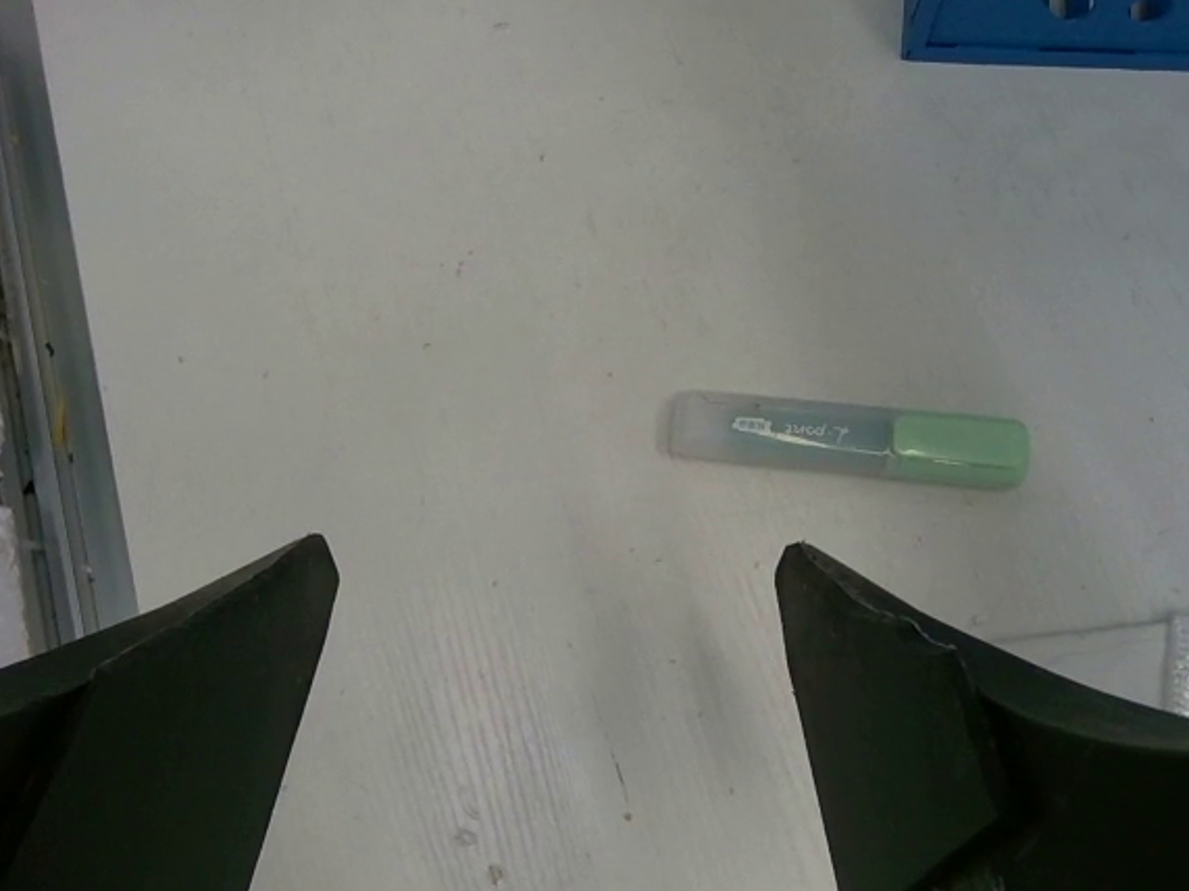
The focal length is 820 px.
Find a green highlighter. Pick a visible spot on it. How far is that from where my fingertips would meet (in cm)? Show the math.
Where the fingertips would meet: at (553, 563), depth ≈ 14.9 cm
Green highlighter: at (848, 442), depth ≈ 27.3 cm
Ahead = object depth - fingertip depth = 27.3 - 14.9 = 12.4 cm
Right of the fingertips ≈ 9.3 cm
Down from the fingertips ≈ -2.7 cm
Total distance = √(ahead² + right² + down²) = √(12.4² + 9.3² + (-2.7)²) = 15.7 cm
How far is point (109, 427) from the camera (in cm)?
32.4
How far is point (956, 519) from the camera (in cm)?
27.5
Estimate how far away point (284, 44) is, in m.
0.355
